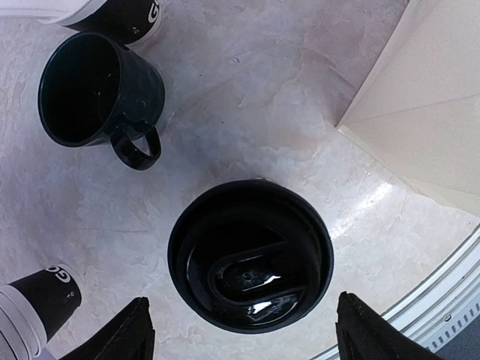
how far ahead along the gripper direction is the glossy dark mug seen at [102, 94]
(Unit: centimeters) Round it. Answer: 18 cm forward.
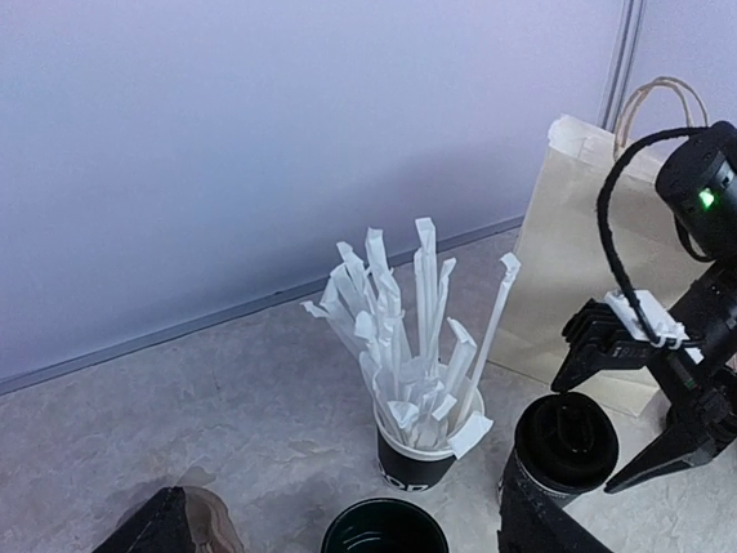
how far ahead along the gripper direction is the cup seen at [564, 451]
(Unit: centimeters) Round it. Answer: 15 cm forward.
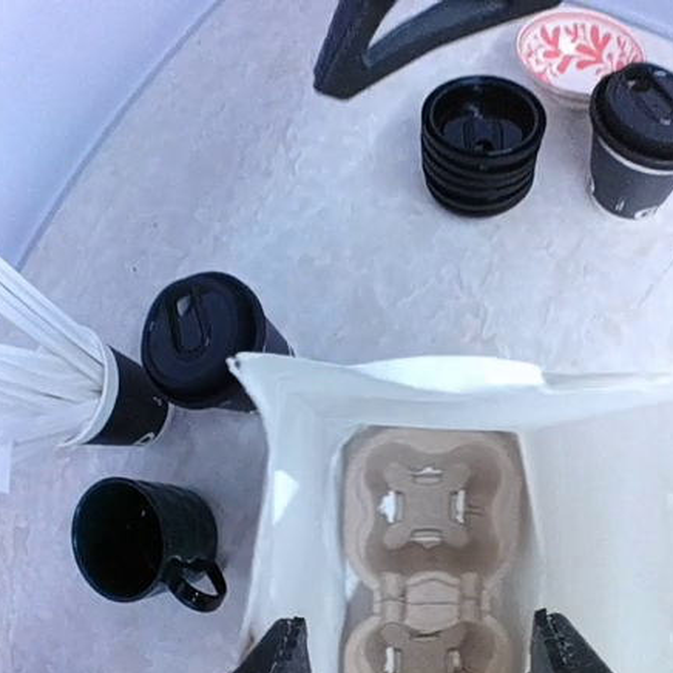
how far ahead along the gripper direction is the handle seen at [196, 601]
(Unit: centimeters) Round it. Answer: 16 cm forward.
